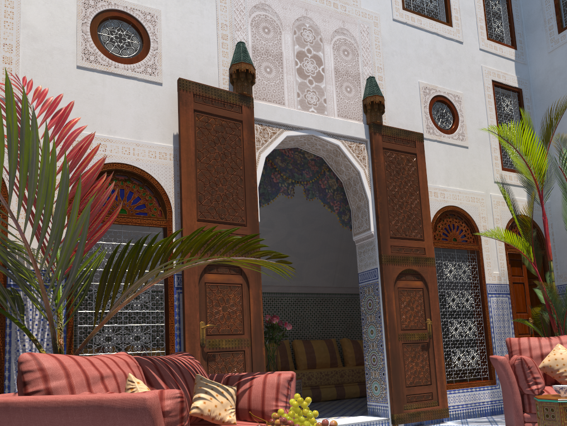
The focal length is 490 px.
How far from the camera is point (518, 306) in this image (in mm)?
4699

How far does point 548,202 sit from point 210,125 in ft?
12.2

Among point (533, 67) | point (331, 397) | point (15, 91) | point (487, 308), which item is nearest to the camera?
point (15, 91)

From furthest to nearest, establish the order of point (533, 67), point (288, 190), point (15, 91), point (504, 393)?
point (533, 67) > point (288, 190) > point (504, 393) > point (15, 91)

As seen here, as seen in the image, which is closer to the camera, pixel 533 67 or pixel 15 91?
pixel 15 91

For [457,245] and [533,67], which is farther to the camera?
[533,67]

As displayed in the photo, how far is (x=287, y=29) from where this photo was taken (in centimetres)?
421

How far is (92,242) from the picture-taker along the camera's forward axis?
7.01 ft

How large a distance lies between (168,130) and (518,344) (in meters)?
2.90

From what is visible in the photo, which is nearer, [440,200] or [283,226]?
[440,200]

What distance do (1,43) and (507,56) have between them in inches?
188

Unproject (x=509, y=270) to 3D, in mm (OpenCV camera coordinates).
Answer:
(2192, 559, 4720)

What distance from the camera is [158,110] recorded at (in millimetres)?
3492

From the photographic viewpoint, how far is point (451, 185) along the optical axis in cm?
465

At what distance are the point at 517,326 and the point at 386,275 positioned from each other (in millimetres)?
1698

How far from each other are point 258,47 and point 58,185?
2289mm

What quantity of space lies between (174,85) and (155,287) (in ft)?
8.45

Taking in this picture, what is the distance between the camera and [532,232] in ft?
12.8

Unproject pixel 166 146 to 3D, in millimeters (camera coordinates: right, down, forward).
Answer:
(-799, -444, 3437)

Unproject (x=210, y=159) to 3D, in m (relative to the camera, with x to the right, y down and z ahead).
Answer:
(-0.50, -0.36, 3.47)

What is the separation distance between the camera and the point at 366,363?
3.97m

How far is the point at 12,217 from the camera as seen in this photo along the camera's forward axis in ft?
5.90

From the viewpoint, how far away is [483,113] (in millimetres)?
5116
